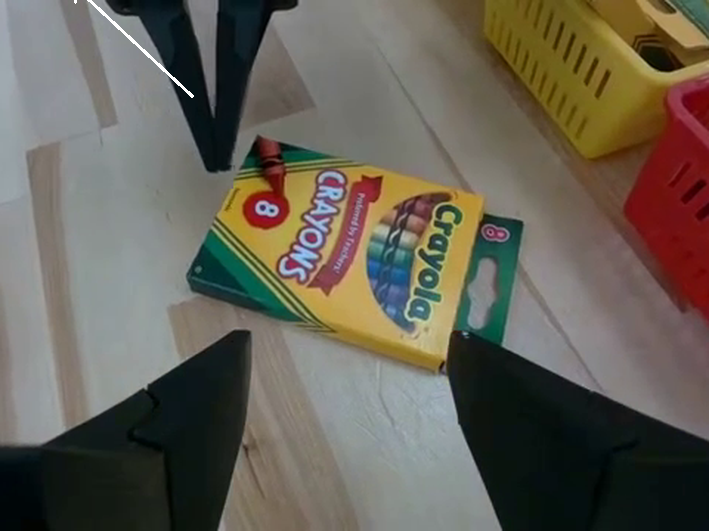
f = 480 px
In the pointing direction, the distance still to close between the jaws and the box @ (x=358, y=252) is 0.073 meters.
